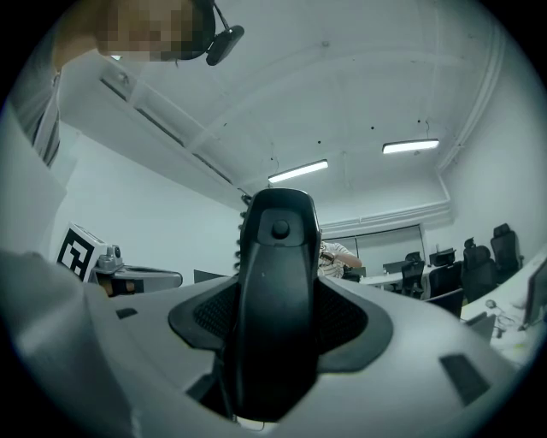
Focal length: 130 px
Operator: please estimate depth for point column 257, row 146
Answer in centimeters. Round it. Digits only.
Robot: 248
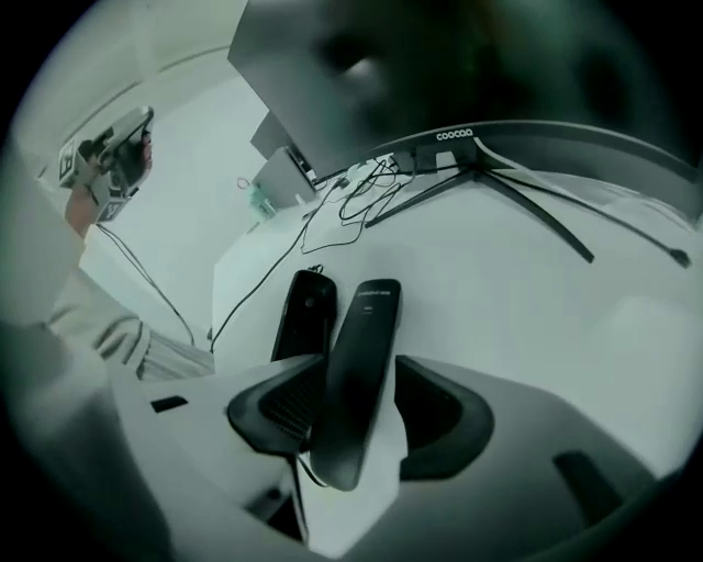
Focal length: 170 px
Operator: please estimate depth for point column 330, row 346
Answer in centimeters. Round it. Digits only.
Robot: 19
